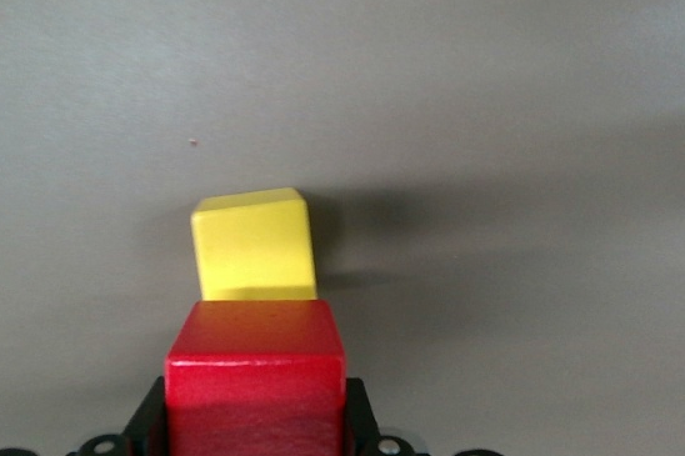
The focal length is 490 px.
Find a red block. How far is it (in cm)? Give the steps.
Location: (255, 367)
Opposite edges: (167, 406), (344, 404)
Size in the image = √((344 - 167)² + (406 - 404)²) = 177 px
Real size ≈ 5.1 cm
Distance = focal length × real size / size in the image = 490 × 5.1 / 177 = 14.1 cm
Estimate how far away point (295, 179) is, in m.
0.259
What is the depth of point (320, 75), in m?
0.250
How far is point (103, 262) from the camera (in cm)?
25.9
